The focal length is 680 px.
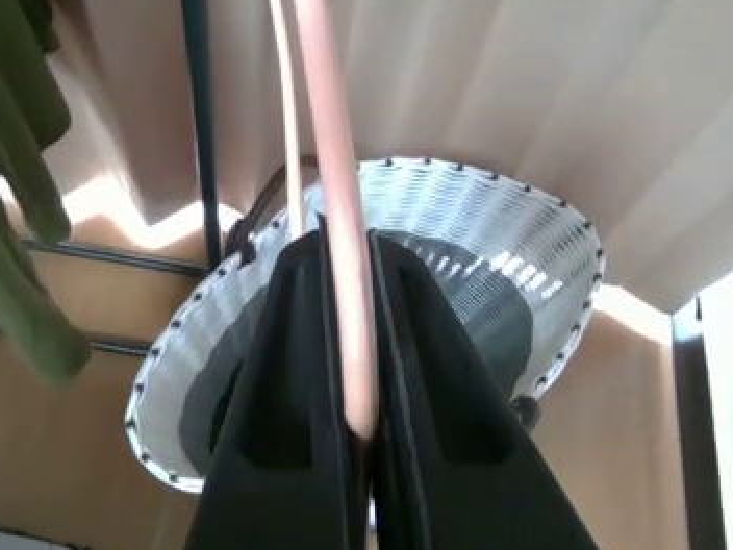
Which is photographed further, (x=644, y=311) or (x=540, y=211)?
(x=644, y=311)

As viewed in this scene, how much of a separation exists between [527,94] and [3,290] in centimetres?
69.1

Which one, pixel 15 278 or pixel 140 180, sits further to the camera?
pixel 140 180

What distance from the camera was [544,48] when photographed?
33.71 inches

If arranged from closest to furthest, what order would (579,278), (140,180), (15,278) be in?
(15,278), (579,278), (140,180)

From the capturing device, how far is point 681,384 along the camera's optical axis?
46.09 inches

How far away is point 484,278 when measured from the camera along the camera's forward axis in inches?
35.71

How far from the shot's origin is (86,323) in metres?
1.058

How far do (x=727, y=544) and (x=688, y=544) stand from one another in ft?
0.236

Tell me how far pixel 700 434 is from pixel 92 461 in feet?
3.117

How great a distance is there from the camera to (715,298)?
1137 mm

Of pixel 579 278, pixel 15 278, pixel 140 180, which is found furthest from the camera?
pixel 140 180

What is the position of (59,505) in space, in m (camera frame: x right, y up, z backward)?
(-0.451, -0.340, -0.945)

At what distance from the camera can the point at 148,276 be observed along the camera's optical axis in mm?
1110

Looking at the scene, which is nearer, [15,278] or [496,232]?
[15,278]

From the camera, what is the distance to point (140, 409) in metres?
0.643

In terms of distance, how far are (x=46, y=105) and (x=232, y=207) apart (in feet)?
1.471

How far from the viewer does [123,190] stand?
45.41 inches

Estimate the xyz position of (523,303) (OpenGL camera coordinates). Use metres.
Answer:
(0.195, -0.036, -0.870)

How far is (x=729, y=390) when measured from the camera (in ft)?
3.567

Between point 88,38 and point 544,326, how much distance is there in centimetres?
65.1

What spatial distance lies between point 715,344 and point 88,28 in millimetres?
1029

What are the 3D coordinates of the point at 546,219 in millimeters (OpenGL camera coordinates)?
(208, 64, -814)
